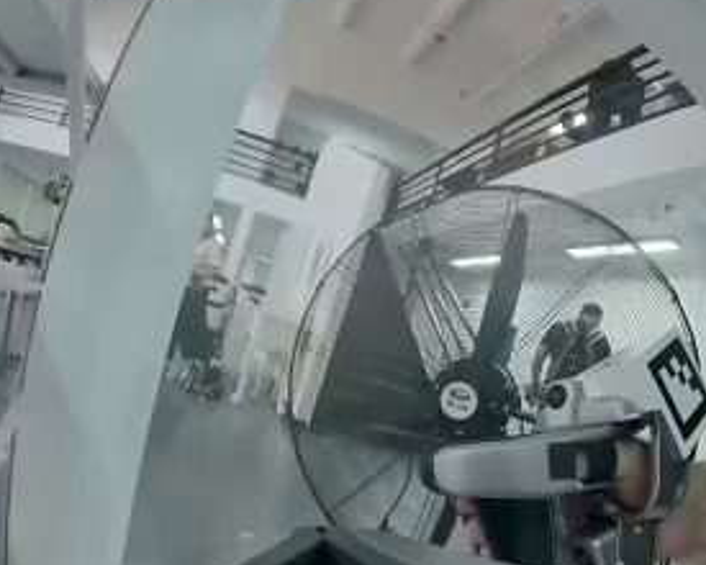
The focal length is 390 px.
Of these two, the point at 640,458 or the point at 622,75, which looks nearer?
the point at 640,458

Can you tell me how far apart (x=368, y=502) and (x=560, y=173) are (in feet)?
11.266

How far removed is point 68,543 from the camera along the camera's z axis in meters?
0.534

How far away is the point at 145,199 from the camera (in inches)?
24.12

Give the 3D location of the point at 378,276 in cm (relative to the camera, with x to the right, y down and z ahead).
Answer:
(5.2, -1.4, 79.2)

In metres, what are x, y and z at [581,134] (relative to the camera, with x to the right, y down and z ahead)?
(2.138, -1.413, 3.357)

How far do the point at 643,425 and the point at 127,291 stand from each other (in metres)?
0.694

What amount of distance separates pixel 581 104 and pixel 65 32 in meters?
4.165

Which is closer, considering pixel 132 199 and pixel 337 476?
pixel 132 199

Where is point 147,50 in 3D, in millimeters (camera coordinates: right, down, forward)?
(-364, -439, 612)

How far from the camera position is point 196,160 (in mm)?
647

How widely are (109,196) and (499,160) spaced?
15.018 feet

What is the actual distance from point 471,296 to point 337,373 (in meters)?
0.314

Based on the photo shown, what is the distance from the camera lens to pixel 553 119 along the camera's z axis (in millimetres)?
3748

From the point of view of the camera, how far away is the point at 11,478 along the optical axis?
0.513m

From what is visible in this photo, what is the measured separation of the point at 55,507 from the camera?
532mm

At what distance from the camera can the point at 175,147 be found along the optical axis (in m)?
0.632

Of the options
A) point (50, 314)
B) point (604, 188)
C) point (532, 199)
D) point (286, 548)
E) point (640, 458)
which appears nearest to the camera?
point (286, 548)

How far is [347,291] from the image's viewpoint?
0.823 meters

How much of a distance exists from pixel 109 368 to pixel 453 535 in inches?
27.66

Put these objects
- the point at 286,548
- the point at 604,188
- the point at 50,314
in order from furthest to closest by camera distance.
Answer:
the point at 604,188
the point at 50,314
the point at 286,548

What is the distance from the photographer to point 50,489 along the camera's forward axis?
53.2 cm

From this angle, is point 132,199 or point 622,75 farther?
point 622,75
